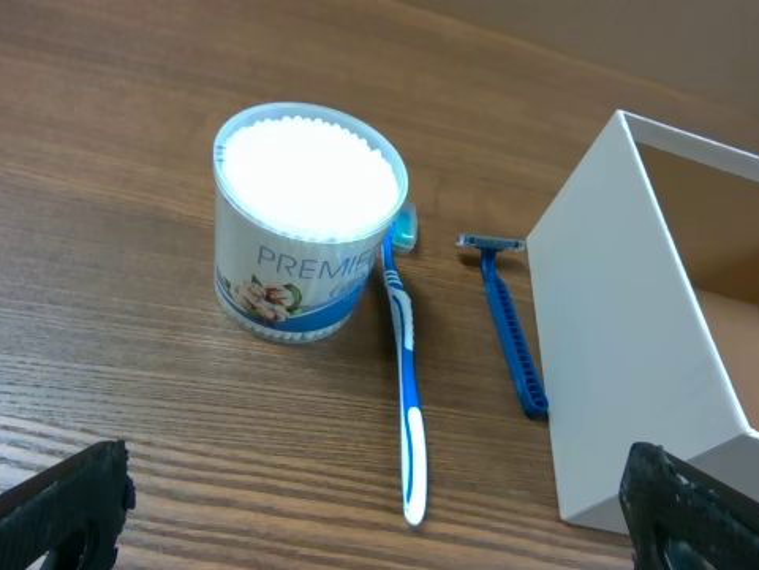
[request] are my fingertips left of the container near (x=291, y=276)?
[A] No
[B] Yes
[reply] A
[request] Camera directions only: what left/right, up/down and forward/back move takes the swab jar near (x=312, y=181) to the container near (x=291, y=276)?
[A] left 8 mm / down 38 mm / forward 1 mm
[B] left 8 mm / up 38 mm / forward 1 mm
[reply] A
